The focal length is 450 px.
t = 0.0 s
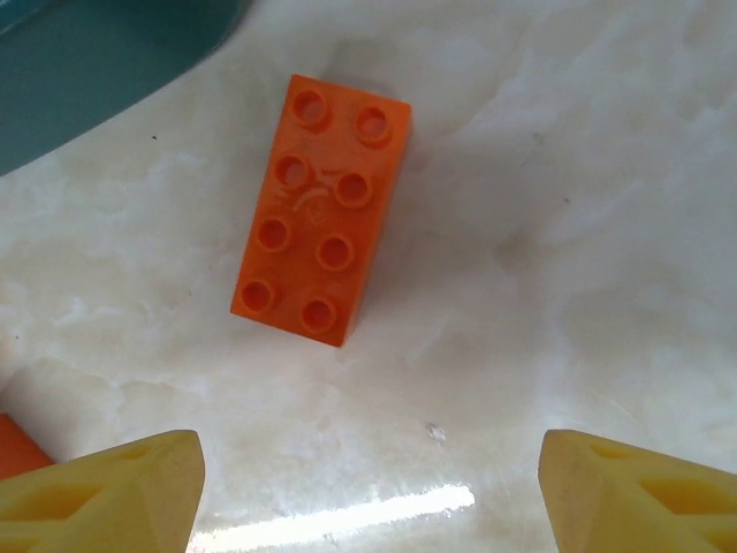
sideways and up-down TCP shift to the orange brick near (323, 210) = 0.5 inches left and 1.6 inches up
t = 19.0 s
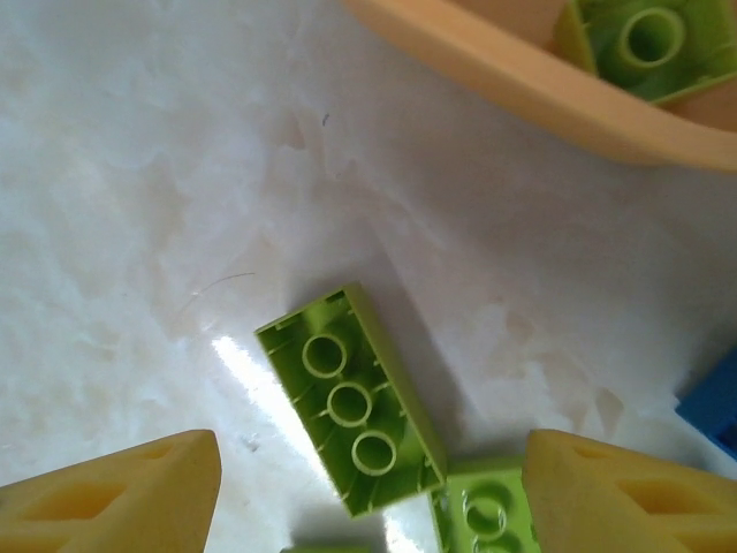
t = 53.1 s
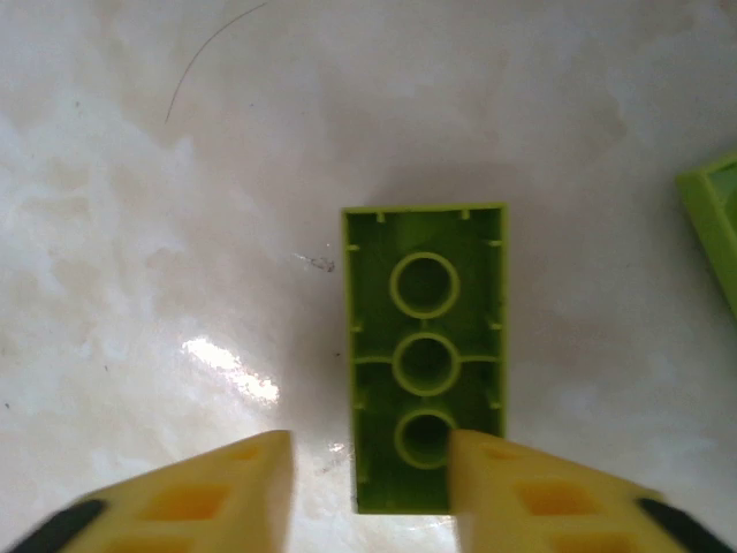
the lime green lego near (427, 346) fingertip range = 1.0 inches
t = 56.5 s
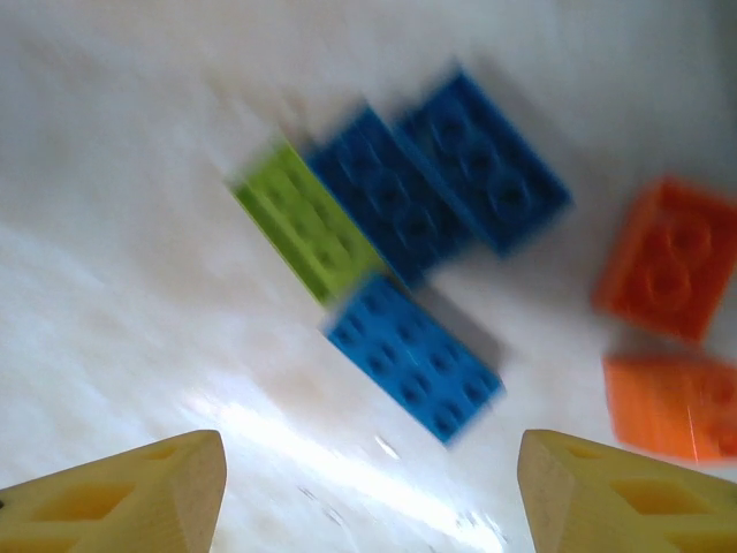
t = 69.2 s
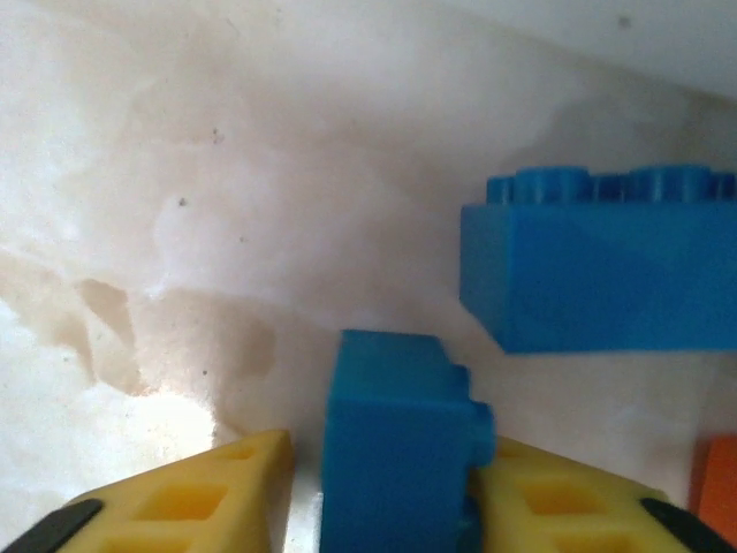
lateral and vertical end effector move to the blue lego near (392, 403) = 0.1 inches right and 1.3 inches up
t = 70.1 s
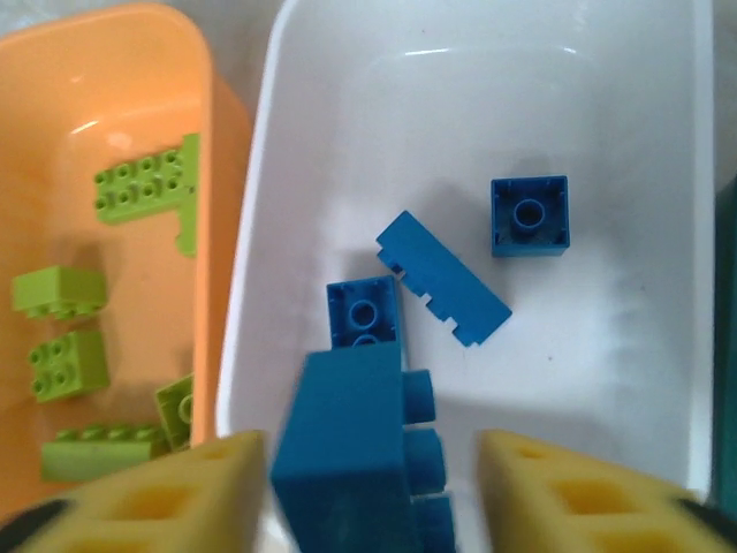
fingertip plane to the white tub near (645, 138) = 4.6 inches
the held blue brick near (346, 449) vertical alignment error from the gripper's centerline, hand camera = 0.4 inches up
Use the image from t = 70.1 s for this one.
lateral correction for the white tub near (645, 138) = right
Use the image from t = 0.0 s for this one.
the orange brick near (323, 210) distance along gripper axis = 1.5 inches
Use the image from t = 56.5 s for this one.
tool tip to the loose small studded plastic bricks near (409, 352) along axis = 2.7 inches
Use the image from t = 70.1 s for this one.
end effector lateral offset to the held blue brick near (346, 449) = 0.2 inches left
